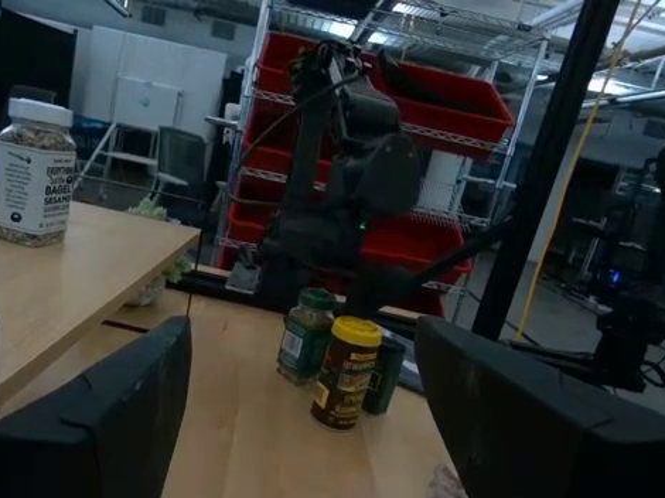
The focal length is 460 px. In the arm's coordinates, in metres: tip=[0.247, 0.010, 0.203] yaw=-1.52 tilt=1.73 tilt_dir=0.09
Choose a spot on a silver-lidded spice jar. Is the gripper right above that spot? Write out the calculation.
Silver-lidded spice jar: pixel (34, 150)
Where the gripper would land: below the picture
Offset right in the picture ≈ -0.183 m
Offset up in the picture ≈ 0.224 m
Picture right, in the arm's axes = (cos(yaw), sin(yaw)) = (cos(-1.52), sin(-1.52)) = (0.051, -0.999)
Picture up, in the arm's axes = (-sin(yaw), cos(yaw)) = (0.999, 0.051)
Move = offset right × picture right + offset up × picture up = -0.183 × (0.051, -0.999) + 0.224 × (0.999, 0.051) = (0.214, 0.194) m
Target = tip + move = (0.247, 0.010) + (0.214, 0.194) = (0.461, 0.204) m
Length of the move = √(0.214² + 0.194²) = 0.289 m
Lined up (within 0.02 m)? 0.289 ≥ 0.02, so no
